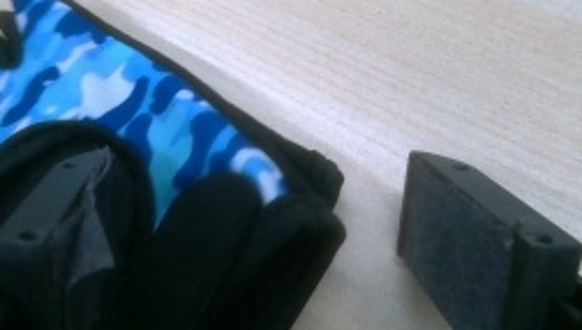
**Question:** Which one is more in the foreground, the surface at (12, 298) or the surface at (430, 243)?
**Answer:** The surface at (12, 298).

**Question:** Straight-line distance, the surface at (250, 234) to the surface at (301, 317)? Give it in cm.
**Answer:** Close to 2.6cm.

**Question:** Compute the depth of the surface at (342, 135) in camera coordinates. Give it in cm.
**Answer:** The surface at (342, 135) sits about 12.7cm away.

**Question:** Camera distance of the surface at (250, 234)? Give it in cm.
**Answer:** The surface at (250, 234) sits about 10.3cm away.

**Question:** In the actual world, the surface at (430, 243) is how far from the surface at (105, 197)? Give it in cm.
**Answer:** Just about 5.7cm.

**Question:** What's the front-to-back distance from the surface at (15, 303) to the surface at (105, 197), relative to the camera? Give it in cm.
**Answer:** 2.4cm, approximately.

